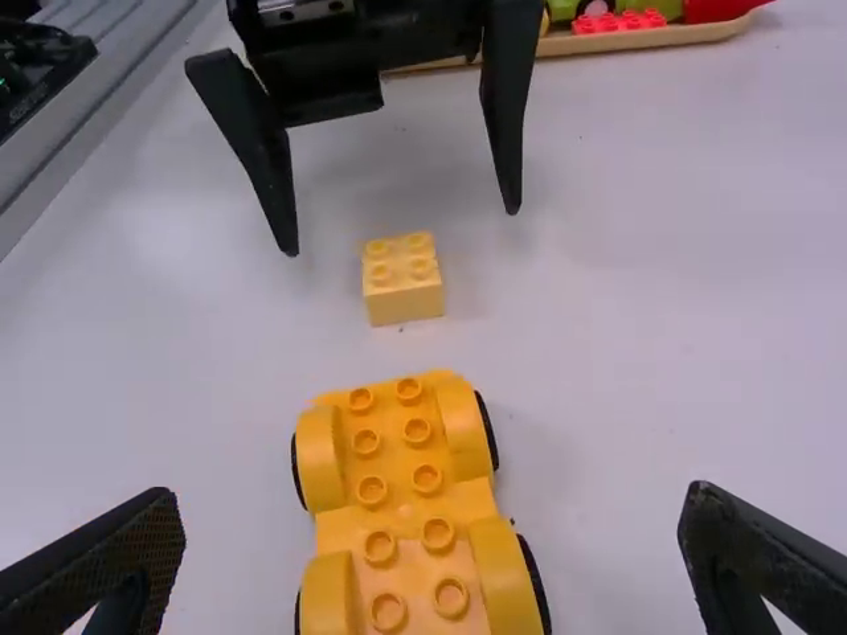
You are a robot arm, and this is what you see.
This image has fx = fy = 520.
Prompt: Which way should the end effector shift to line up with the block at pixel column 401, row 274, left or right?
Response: My answer: left.

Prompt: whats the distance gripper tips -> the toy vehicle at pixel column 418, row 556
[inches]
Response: About 1.9 inches.

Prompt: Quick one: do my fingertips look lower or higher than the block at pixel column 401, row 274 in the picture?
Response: In the picture, the fingertips appear lower than the block at pixel column 401, row 274.

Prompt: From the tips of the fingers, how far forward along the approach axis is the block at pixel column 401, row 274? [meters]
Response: Still 0.128 meters.

